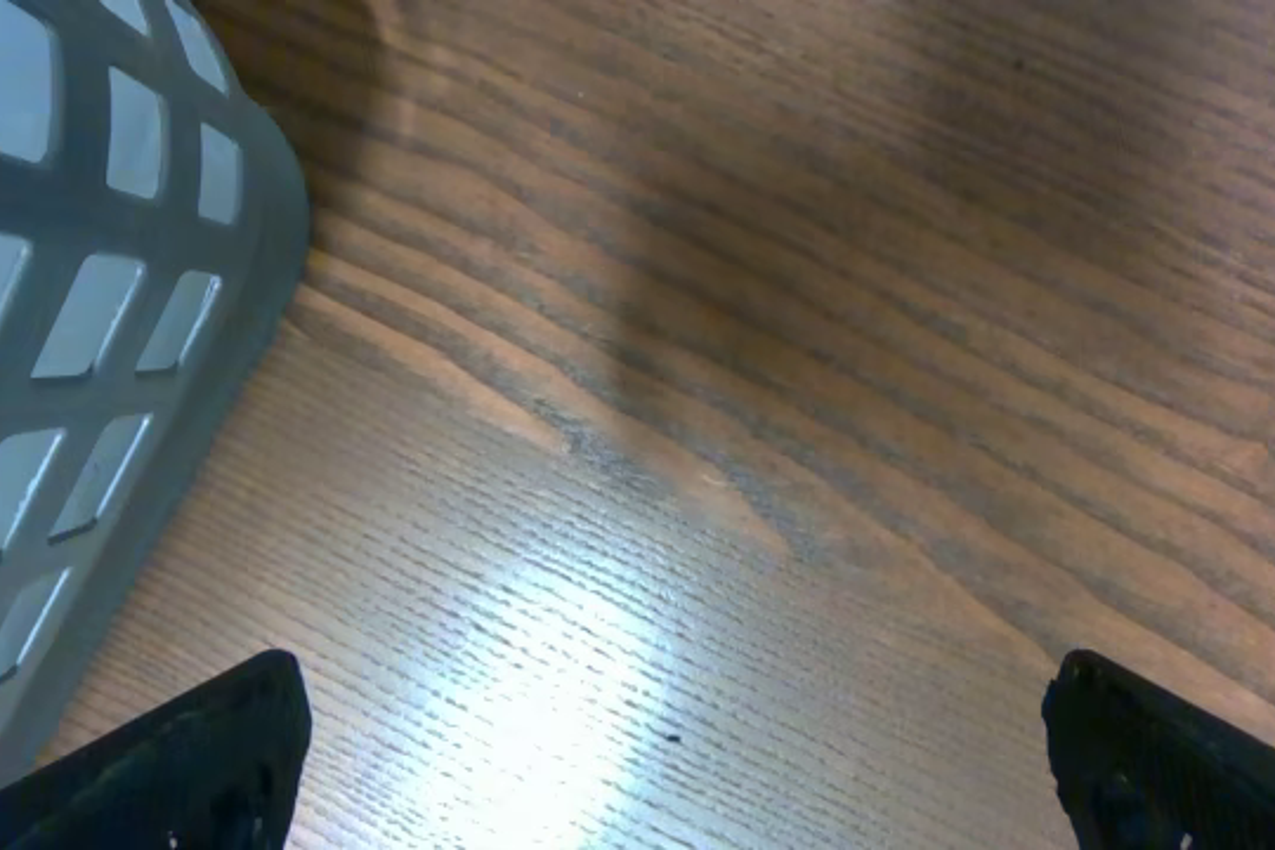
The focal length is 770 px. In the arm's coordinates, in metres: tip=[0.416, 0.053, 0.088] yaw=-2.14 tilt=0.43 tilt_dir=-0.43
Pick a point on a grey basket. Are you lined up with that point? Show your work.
Grey basket: at (109, 197)
Spot straight below the gripper: (691, 548)
Offset right in the picture ~ -0.090 m
Offset up in the picture ~ 0.068 m
Picture right, in the arm's axes = (cos(yaw), sin(yaw)) = (cos(-2.14), sin(-2.14)) = (-0.539, -0.842)
Picture up, in the arm's axes = (-sin(yaw), cos(yaw)) = (0.842, -0.539)
Move = offset right * picture right + offset up * picture up = -0.090 * (-0.539, -0.842) + 0.068 * (0.842, -0.539) = (0.106, 0.039) m
New position = tip + move = (0.416, 0.053) + (0.106, 0.039) = (0.522, 0.092) m
Length of the move = sqrt(0.106**2 + 0.039**2) = 0.113 m
Lined up (within 0.02 m)? 0.113 >= 0.02, so no
